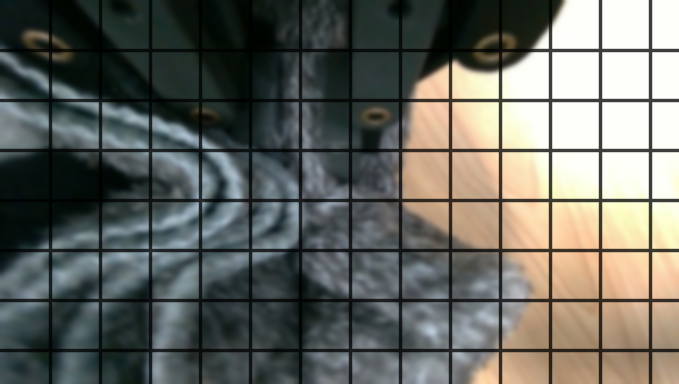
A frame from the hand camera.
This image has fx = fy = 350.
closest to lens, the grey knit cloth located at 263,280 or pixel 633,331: grey knit cloth located at 263,280
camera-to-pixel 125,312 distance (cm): 6.0
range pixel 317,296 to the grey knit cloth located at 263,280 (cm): 1.3
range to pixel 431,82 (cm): 11.7
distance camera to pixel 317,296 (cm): 7.9
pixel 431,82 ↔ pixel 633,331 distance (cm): 13.9
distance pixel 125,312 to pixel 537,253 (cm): 13.8
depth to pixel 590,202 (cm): 13.1
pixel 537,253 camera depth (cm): 13.7
